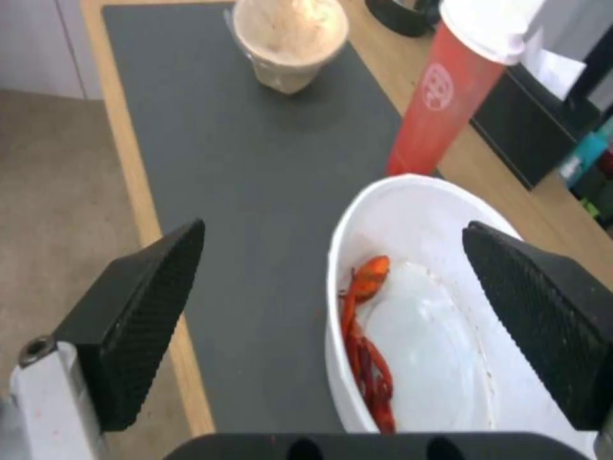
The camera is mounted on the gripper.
**depth from camera for point (x=529, y=81)
No need to be exact. Answer in a sentence.**
From where the picture was taken, point (x=529, y=81) is about 499 mm away.

**Which is nearer in depth, point (x=140, y=329) or point (x=504, y=351)? Answer in a sentence.**
Between point (x=504, y=351) and point (x=140, y=329), the nearer to the camera turns out to be point (x=140, y=329).

**how far point (x=50, y=222) from point (x=529, y=81)
No need to be exact. Answer in a sentence.**
From point (x=50, y=222) to point (x=529, y=81) it is 1438 mm.

